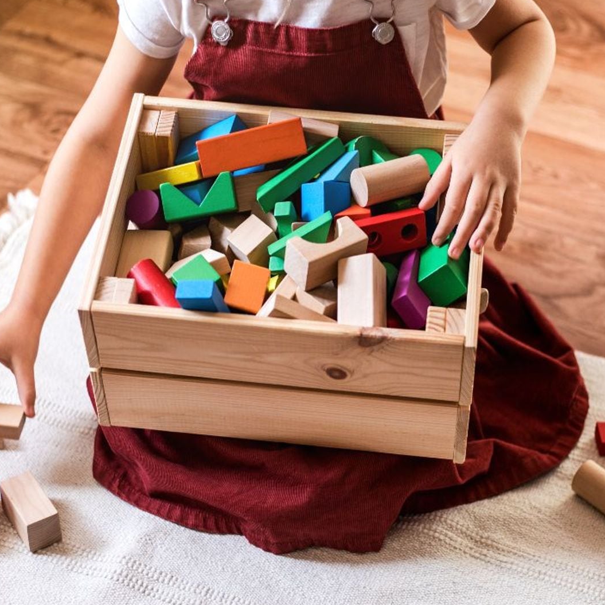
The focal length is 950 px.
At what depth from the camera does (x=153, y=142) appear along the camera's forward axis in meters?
0.93

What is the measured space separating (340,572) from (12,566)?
1.14 feet

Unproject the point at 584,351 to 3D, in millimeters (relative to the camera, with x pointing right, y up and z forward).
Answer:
(378, -66, 1273)

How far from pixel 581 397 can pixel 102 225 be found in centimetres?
63

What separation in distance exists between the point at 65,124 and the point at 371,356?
0.96 metres

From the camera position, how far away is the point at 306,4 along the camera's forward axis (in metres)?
0.94

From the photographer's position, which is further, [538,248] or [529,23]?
[538,248]

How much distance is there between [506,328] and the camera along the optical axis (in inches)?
48.4

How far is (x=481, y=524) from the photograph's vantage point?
1.05m

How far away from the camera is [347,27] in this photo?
95 centimetres

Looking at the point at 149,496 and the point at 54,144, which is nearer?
the point at 149,496

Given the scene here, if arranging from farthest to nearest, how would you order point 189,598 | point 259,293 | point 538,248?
1. point 538,248
2. point 189,598
3. point 259,293

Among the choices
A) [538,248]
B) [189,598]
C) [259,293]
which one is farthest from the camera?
[538,248]

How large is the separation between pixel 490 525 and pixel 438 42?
1.78 feet

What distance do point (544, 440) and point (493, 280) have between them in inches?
8.9

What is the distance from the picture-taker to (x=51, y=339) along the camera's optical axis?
1238 millimetres

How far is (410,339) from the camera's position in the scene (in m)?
0.78

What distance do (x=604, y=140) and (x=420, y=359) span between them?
37.1 inches

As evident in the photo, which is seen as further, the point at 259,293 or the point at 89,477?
the point at 89,477

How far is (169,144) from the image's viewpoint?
0.93 meters

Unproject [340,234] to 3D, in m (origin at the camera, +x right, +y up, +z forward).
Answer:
(0.03, 0.06, 0.84)

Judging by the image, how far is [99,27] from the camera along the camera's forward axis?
5.78 ft

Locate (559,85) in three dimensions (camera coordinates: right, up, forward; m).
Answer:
(0.46, 0.39, 1.68)
